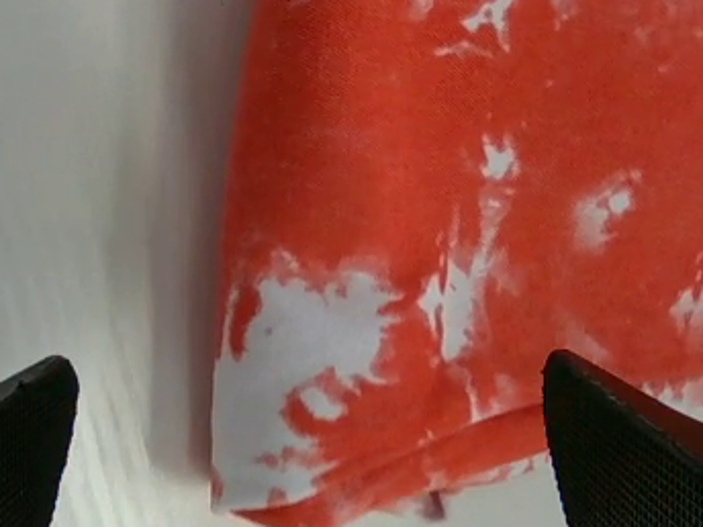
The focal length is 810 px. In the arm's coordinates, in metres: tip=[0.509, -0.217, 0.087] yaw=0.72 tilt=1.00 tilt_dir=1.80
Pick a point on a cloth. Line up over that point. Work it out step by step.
Cloth: at (587, 72)
Where the gripper would land: (140, 333)
Offset right in the picture ≈ 0.122 m
Offset up in the picture ≈ 0.074 m
Picture right, in the arm's axes = (cos(yaw), sin(yaw)) = (cos(0.72), sin(0.72)) = (0.752, 0.659)
Picture up, in the arm's axes = (-sin(yaw), cos(yaw)) = (-0.659, 0.752)
Move = offset right × picture right + offset up × picture up = 0.122 × (0.752, 0.659) + 0.074 × (-0.659, 0.752) = (0.043, 0.136) m
New position = tip + move = (0.509, -0.217) + (0.043, 0.136) = (0.552, -0.081) m
Length of the move = √(0.043² + 0.136²) = 0.143 m
Already lined up (within 0.02 m)? 0.143 ≥ 0.02, so no
